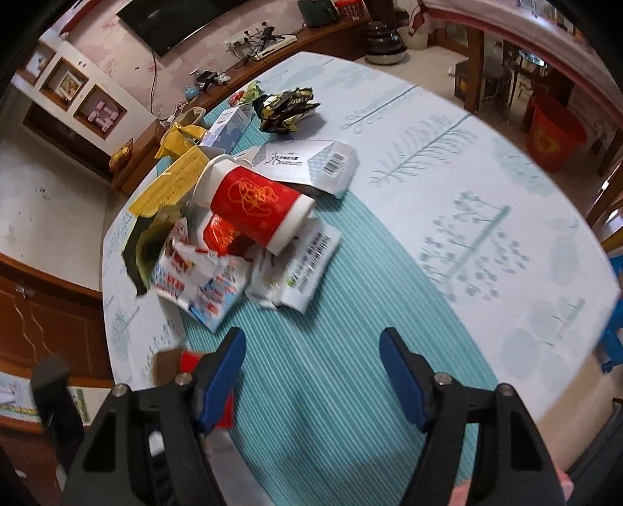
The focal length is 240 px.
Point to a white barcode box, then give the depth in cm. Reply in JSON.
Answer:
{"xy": [311, 163], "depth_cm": 20.4}

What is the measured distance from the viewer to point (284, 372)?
180mm

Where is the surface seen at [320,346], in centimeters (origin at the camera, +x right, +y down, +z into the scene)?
(0.6, 6.0, 17.7)

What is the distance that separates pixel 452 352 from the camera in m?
0.141

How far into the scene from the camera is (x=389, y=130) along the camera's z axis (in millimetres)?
213

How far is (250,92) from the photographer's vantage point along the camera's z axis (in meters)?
0.302

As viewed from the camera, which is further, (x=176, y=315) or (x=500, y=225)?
(x=176, y=315)

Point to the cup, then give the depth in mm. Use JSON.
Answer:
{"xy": [252, 207], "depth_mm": 158}

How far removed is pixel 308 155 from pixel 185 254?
14.4 centimetres

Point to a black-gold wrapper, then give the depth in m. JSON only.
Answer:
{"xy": [288, 109], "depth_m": 0.221}

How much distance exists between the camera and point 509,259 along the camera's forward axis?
0.462 ft

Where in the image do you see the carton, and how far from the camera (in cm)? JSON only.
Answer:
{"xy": [191, 359], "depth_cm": 17.1}

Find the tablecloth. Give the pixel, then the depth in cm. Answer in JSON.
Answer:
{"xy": [487, 218], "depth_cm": 15.6}

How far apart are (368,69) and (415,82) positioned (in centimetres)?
130.8

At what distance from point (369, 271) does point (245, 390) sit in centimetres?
14.9

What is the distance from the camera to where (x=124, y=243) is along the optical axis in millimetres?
354

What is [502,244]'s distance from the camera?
0.146 metres

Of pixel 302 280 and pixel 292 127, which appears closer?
pixel 302 280

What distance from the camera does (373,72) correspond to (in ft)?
0.832

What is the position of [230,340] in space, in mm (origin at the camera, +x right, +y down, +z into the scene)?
(-37, 33, 101)

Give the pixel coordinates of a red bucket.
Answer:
(552, 136)

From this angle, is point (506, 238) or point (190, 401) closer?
point (190, 401)

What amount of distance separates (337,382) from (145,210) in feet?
0.855
